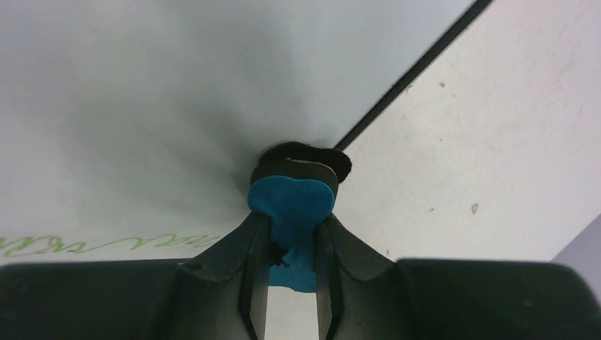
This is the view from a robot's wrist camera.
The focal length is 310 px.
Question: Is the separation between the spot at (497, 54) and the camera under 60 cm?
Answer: yes

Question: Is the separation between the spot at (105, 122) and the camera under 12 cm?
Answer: no

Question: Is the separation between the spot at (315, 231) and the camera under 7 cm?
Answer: no

